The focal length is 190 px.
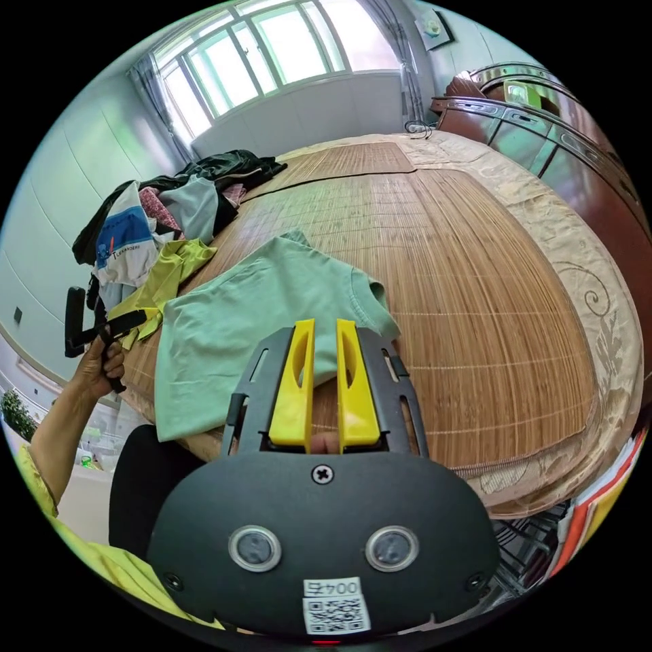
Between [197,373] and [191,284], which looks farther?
[191,284]

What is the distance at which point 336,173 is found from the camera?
1.875 feet

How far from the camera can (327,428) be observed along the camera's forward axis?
0.196 m

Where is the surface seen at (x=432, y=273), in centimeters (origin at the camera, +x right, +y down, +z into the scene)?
(17.3, -9.2, 26.6)

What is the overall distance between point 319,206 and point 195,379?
506mm

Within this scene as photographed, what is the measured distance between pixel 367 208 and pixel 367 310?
0.331 meters

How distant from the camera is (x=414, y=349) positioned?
0.712 feet

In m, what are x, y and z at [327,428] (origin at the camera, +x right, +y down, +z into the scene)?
(0.004, 0.107, 0.196)

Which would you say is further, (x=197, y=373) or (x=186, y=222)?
(x=186, y=222)

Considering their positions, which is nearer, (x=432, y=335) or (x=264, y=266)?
(x=432, y=335)

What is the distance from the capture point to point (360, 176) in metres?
0.518

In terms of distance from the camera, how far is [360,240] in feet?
1.122

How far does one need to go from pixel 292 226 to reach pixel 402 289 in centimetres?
32.8

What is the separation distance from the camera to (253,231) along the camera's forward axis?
48.5 cm

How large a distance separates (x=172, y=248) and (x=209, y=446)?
1.904ft

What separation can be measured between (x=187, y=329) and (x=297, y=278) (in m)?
0.238

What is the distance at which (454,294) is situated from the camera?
0.781 feet

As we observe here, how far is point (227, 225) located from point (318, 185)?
356mm

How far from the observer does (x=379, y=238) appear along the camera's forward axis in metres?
0.332

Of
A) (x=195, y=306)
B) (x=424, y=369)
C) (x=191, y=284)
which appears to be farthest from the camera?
(x=191, y=284)

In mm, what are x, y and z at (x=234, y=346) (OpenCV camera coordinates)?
(-135, 22, 271)

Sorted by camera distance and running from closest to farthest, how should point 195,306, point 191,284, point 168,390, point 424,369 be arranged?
point 424,369, point 168,390, point 195,306, point 191,284

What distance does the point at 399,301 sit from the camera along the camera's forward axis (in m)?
0.255
